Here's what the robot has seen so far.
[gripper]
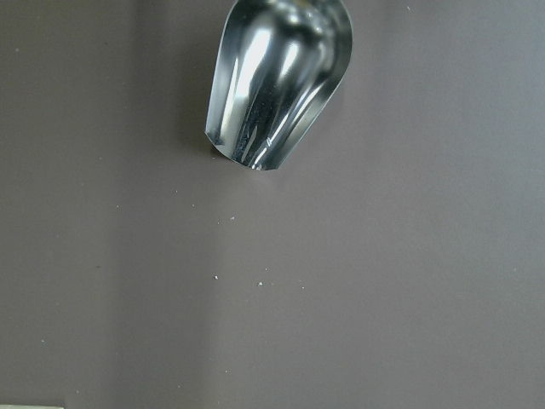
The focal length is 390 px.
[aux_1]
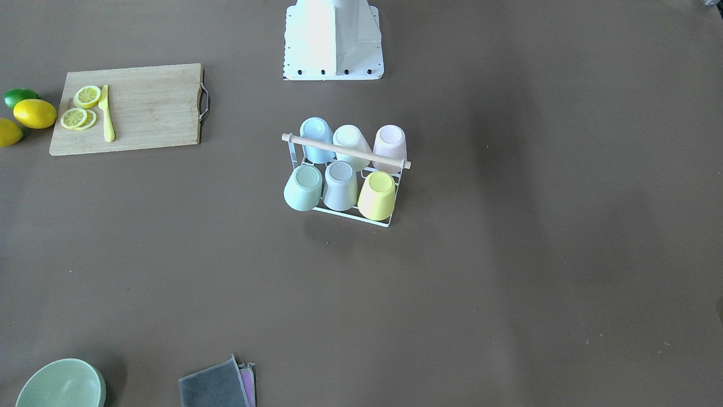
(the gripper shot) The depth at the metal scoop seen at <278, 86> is thirty centimetres.
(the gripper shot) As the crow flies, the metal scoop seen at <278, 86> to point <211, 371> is twenty-six centimetres.
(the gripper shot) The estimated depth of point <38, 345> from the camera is thirty-six centimetres.
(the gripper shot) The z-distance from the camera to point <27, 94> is thirty-four centimetres.
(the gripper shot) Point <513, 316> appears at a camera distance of thirty-four centimetres.
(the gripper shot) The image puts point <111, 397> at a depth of thirty-six centimetres.
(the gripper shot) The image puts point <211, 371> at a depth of thirty-six centimetres.
